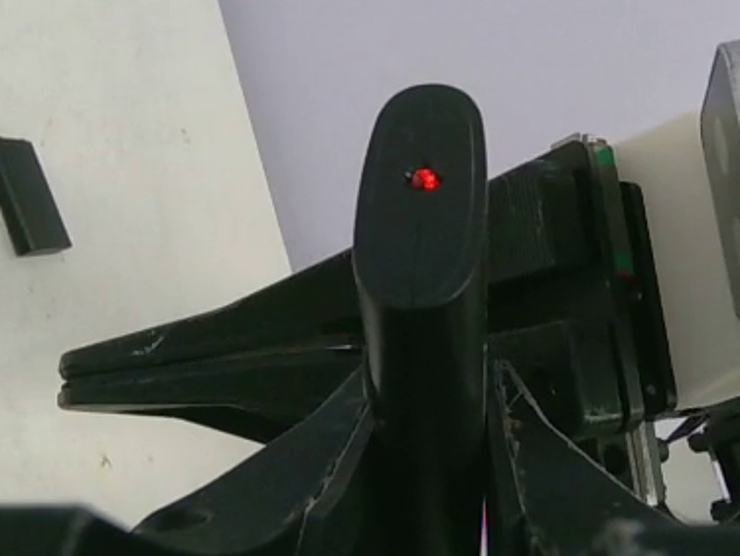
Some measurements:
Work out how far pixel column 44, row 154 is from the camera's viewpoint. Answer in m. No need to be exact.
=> Approximately 0.47 metres.
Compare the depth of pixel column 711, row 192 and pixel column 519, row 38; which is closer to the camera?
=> Pixel column 711, row 192.
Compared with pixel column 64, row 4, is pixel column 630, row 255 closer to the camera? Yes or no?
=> Yes.
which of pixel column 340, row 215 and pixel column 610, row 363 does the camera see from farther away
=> Pixel column 340, row 215.
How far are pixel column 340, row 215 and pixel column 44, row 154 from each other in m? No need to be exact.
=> Approximately 0.43 metres.
